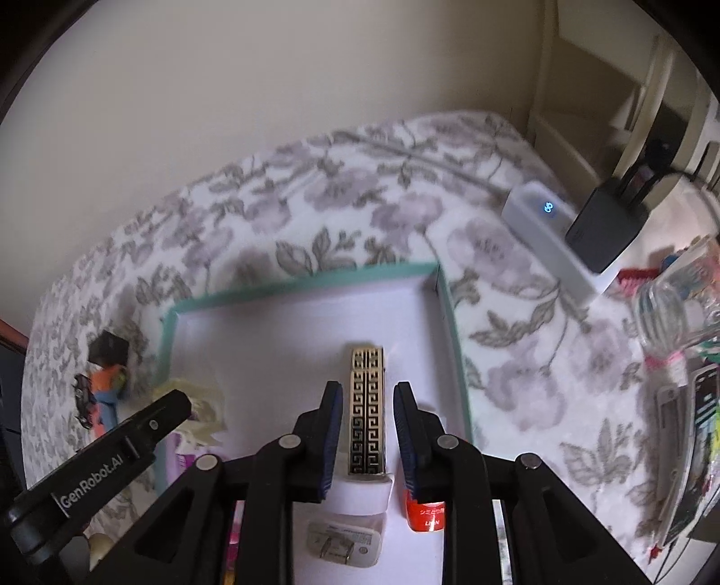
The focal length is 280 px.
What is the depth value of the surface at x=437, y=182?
249 mm
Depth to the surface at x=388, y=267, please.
185 mm
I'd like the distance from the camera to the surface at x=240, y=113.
271 mm
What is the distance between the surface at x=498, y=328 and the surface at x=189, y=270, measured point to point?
303 mm
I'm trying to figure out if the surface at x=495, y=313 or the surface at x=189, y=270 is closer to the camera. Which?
The surface at x=495, y=313
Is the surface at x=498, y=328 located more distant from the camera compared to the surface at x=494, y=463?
Yes
